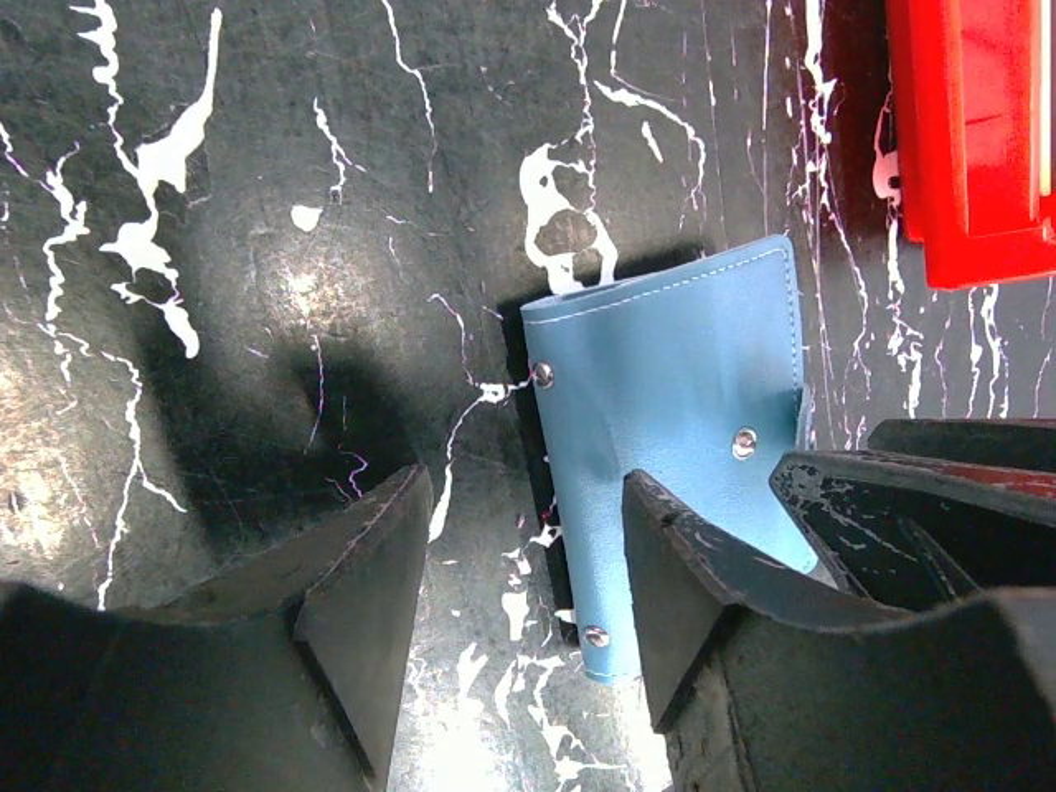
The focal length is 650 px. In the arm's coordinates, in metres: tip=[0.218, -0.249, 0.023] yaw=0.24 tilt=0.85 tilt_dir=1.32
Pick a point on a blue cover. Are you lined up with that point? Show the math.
Blue cover: at (677, 358)
Spot straight below the gripper: (495, 471)
Offset right in the picture ≈ 0.040 m
Offset up in the picture ≈ 0.028 m
Picture right, in the arm's axes = (cos(yaw), sin(yaw)) = (cos(0.24), sin(0.24)) = (0.971, 0.238)
Picture up, in the arm's axes = (-sin(yaw), cos(yaw)) = (-0.238, 0.971)
Move = offset right × picture right + offset up × picture up = 0.040 × (0.971, 0.238) + 0.028 × (-0.238, 0.971) = (0.032, 0.037) m
New position = tip + move = (0.218, -0.249) + (0.032, 0.037) = (0.250, -0.212) m
Length of the move = √(0.032² + 0.037²) = 0.049 m
Lined up (within 0.02 m)? 0.049 ≥ 0.02, so no
